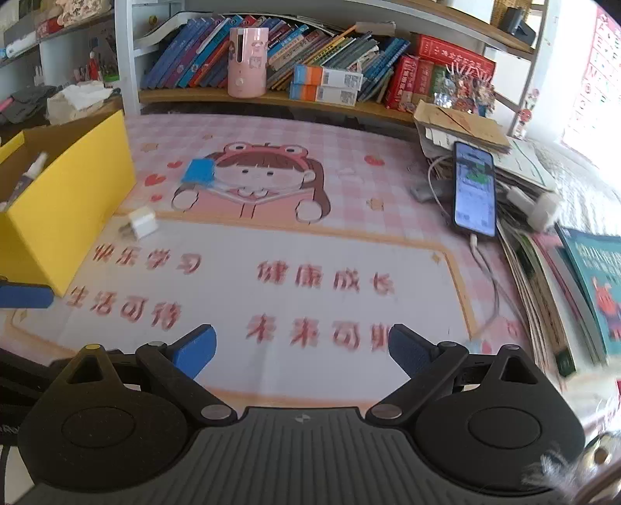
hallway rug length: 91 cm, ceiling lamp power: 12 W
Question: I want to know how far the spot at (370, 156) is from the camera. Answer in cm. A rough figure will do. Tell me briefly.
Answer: 49 cm from the camera.

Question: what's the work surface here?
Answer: A desk with a pink and white mat

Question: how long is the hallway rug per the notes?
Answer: 91 cm

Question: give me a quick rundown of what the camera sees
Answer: A black two-fingered gripper with blue pads is open over a desk covered by a pink and white mat with red Chinese characters. A phone with a cable stands on the right near stacks of books and papers, and a yellow box sits on the left. Behind the mat, a shelf holds a row of books and a pink cup.

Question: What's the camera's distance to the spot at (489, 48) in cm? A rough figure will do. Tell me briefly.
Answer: Approximately 54 cm.

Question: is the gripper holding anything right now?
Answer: No, it's empty

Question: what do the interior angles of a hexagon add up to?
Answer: The interior angles of a hexagon add up to 720 degrees.

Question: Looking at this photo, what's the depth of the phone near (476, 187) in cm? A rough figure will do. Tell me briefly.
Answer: Somewhere near 36 cm.

